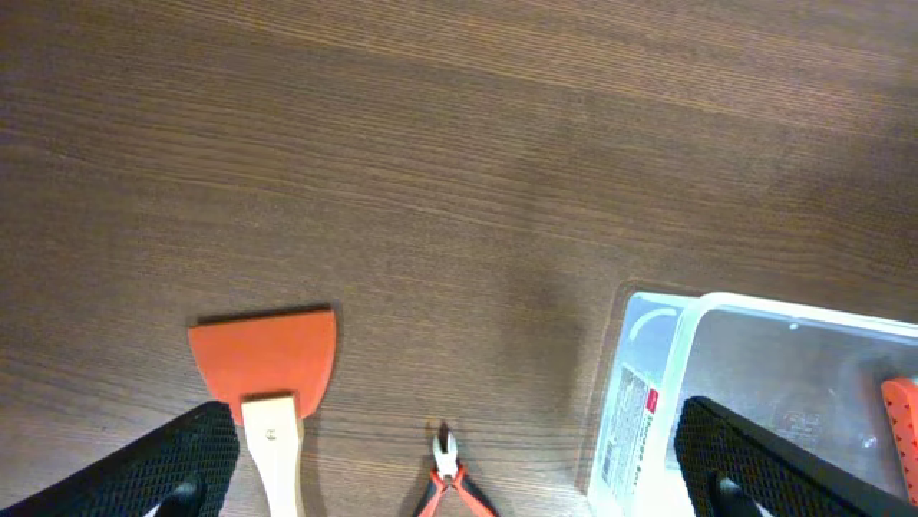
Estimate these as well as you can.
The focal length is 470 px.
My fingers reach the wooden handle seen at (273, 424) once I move 12.5 cm to the left, 16.3 cm down and 15.8 cm forward.
